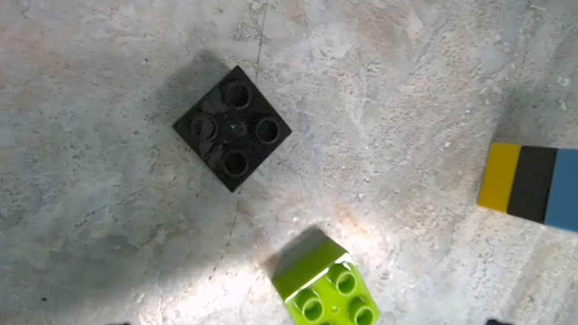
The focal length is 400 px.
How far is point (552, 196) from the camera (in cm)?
17.0
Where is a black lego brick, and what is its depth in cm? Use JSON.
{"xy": [231, 127], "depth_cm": 14.4}
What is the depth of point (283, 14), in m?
0.171
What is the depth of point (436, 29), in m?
0.196
